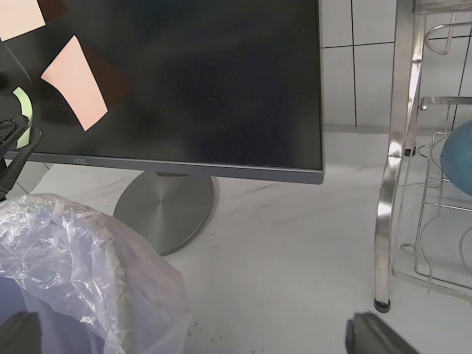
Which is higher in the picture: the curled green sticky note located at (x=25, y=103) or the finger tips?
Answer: the curled green sticky note located at (x=25, y=103)
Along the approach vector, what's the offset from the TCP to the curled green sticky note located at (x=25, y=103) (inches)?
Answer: approx. 12.3 inches
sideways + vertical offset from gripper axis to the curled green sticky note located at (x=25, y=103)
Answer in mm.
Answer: 212 millimeters to the left / 45 millimeters down
